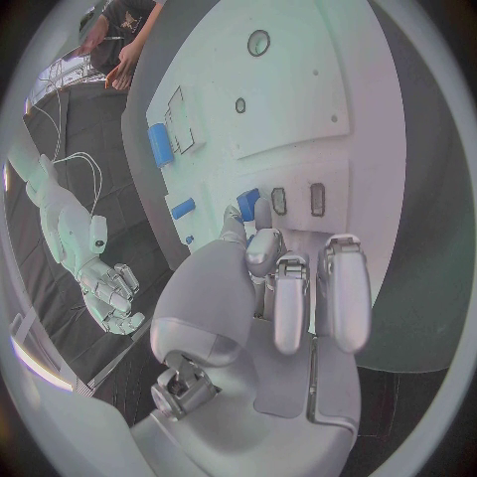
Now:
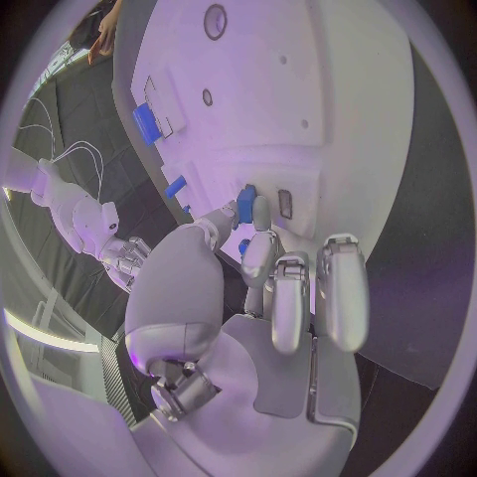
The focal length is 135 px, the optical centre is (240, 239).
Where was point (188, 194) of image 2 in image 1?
[193, 221]
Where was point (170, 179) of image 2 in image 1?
[174, 208]
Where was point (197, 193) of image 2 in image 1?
[206, 216]
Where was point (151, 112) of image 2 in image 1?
[167, 133]
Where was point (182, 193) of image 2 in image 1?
[187, 219]
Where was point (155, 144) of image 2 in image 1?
[162, 171]
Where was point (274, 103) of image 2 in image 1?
[308, 105]
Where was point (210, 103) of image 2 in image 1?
[242, 111]
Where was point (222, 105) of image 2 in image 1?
[255, 112]
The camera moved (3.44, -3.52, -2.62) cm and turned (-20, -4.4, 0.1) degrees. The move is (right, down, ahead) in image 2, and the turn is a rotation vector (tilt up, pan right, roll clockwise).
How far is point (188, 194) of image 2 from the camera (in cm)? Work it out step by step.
Same point in image 1: (193, 221)
Lens distortion: too large to triangulate
Estimated depth ≈ 24.3 cm
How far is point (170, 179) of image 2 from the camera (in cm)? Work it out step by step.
Same point in image 1: (174, 208)
Lens distortion: too large to triangulate
Estimated depth ≈ 26.9 cm
